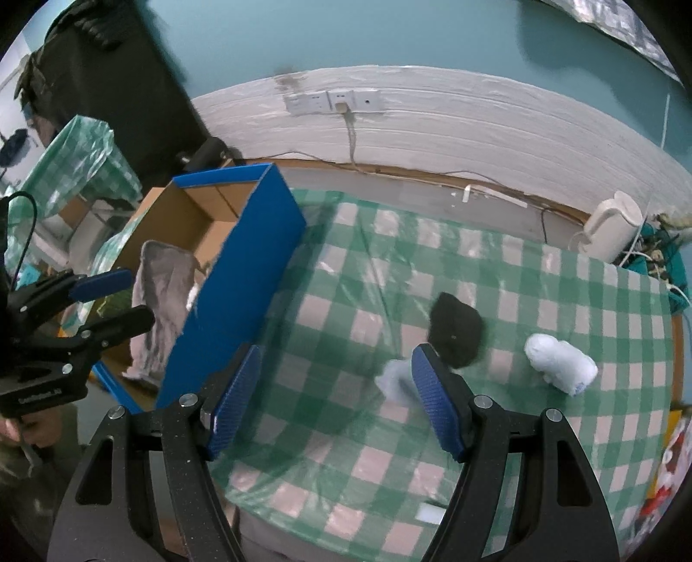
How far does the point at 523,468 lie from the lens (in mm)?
54

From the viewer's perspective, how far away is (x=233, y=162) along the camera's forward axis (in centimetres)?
116.6

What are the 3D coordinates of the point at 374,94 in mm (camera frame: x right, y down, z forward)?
(117, -546, 645)

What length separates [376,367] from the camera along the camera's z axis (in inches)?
10.36

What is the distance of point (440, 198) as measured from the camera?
803 mm

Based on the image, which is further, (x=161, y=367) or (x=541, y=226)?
(x=541, y=226)

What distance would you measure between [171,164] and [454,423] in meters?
1.249

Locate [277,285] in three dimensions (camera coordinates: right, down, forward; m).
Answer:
(-0.071, 0.007, 0.323)

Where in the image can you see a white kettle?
(613,225)

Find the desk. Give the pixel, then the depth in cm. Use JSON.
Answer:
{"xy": [540, 276], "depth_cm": 25.5}

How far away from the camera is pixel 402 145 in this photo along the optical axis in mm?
779

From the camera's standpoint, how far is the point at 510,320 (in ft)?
0.830

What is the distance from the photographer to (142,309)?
0.130 metres

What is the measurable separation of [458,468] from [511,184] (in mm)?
846

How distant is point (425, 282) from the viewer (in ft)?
0.961

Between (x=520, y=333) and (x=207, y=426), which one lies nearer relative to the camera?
(x=207, y=426)

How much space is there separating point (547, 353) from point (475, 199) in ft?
2.320

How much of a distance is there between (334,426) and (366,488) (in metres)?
0.076
